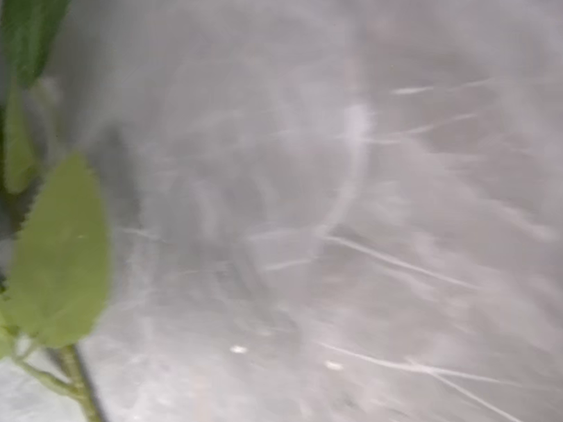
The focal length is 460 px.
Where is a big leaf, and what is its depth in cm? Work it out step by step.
Location: (58, 282)
Edge pixels: (16, 239), (110, 260)
Apparent span = √((110 - 16)² + (260 - 239)²) = 96 px
Physical span ≈ 2.8 cm
Distance from the camera = focal length × physical span / apparent span = 460 × 2.8 / 96 = 13.4 cm
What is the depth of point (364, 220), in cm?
18.4
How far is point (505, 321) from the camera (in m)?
0.201
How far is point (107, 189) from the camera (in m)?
0.162
